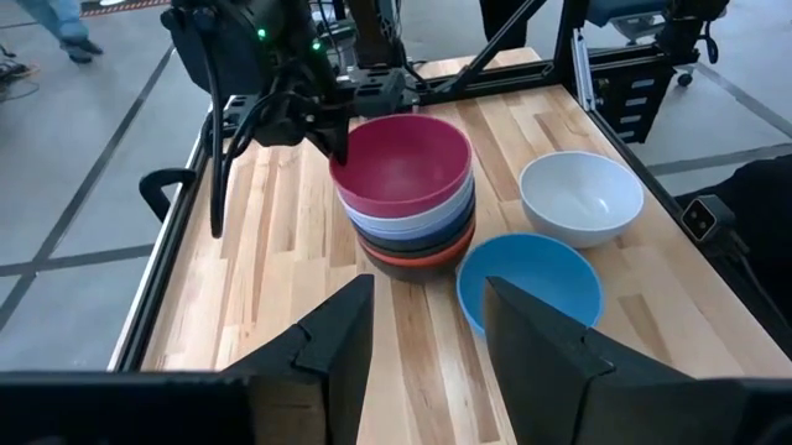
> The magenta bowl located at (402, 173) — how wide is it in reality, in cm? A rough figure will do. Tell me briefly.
I'd estimate 15 cm.
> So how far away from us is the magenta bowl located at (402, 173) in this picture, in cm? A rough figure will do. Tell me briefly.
Roughly 48 cm.
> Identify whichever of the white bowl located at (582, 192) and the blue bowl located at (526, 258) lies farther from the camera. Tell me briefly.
Farther: the white bowl
